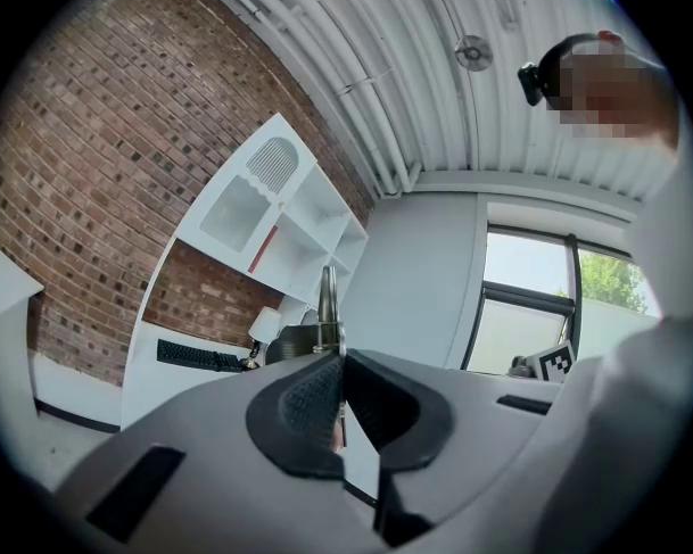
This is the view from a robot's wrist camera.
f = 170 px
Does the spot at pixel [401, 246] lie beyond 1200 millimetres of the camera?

Yes.

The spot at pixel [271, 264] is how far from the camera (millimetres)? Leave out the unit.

967

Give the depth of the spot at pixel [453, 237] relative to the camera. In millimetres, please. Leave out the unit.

1298

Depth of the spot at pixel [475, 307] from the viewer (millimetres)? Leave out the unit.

1019

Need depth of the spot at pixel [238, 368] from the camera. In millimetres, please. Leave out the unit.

759

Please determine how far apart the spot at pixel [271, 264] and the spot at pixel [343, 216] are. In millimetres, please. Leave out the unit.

544

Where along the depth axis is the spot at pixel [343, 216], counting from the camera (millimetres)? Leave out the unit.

1080

